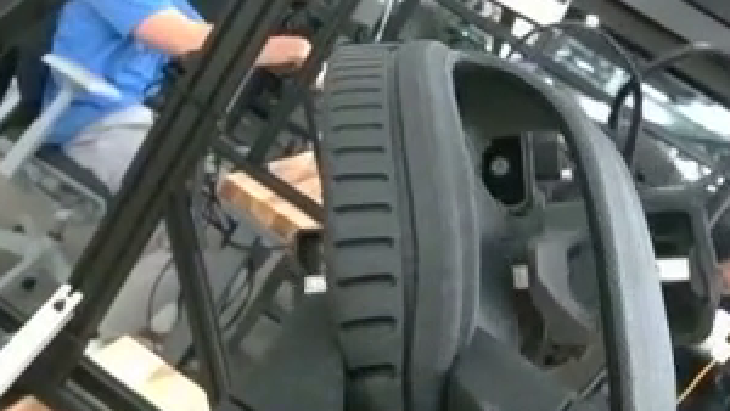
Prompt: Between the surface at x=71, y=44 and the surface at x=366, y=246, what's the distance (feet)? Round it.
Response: Going straight from the surface at x=71, y=44 to the surface at x=366, y=246 covers 7 feet.

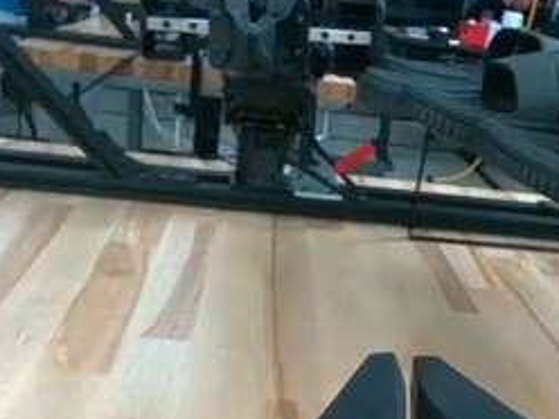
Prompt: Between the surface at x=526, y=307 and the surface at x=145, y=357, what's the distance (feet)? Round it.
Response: Going straight from the surface at x=526, y=307 to the surface at x=145, y=357 covers 1 foot.

